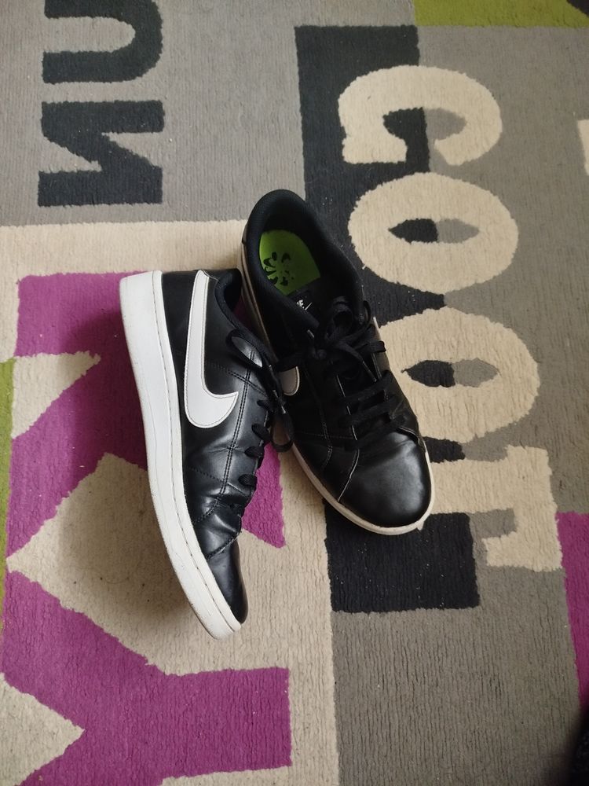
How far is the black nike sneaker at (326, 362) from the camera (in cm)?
44.1
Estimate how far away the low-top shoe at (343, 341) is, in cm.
44.1
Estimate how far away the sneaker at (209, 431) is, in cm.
42.6
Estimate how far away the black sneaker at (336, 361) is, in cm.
44.1
